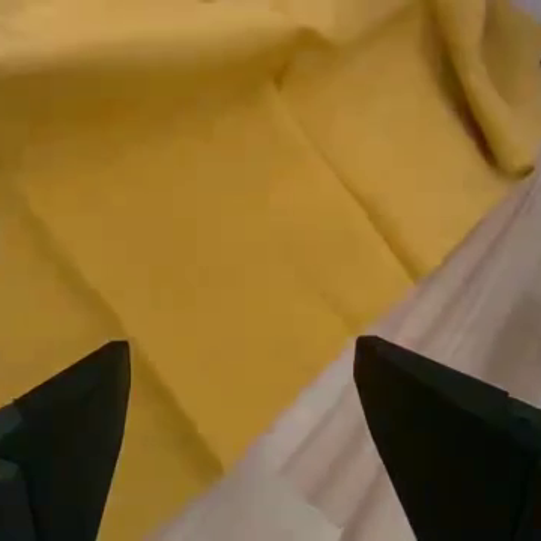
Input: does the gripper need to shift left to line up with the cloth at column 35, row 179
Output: yes
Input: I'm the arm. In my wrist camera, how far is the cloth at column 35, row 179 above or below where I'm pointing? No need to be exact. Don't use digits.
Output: three centimetres up
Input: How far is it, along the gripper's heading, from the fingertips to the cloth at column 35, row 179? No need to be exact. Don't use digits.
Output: seven centimetres
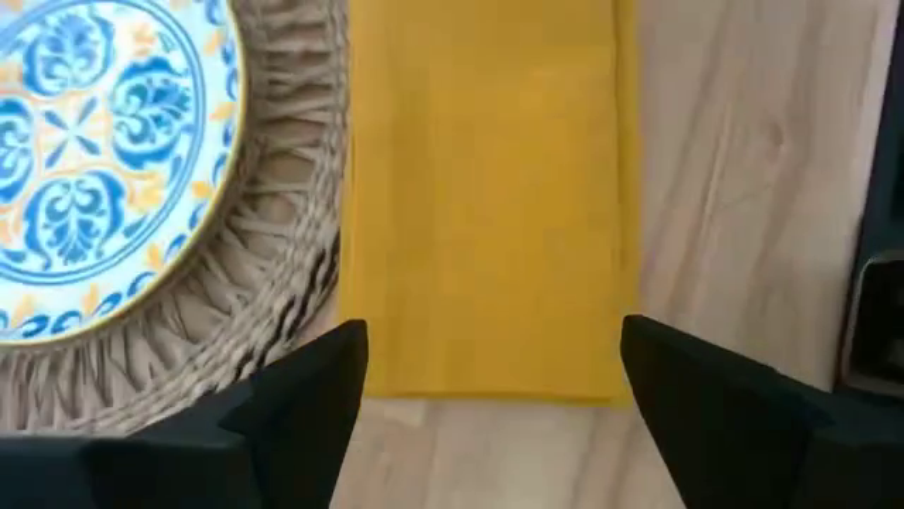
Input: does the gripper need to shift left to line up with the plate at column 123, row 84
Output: yes
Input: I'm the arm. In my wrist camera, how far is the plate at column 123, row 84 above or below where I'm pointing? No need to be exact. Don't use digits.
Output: six centimetres up
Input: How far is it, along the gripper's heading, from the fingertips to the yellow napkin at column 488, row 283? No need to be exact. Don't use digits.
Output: seven centimetres
